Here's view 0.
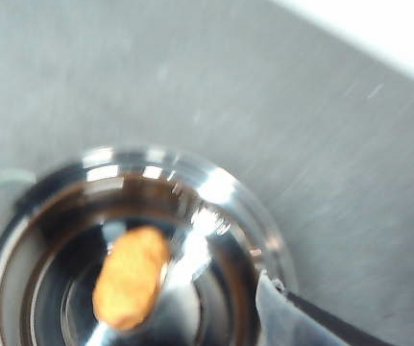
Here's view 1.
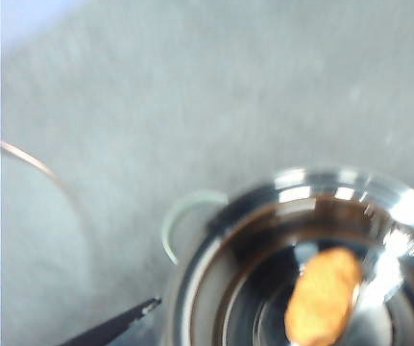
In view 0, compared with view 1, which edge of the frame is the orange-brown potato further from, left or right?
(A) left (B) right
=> (B) right
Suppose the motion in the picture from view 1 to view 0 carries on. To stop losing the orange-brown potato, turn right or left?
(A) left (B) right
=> (A) left
